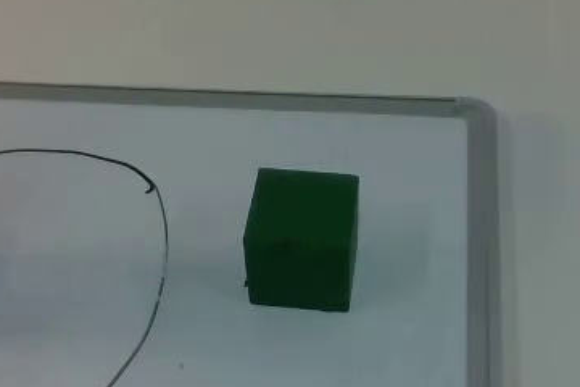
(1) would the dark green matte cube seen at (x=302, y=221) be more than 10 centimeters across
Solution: no
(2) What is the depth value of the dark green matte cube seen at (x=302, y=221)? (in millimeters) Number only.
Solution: 454
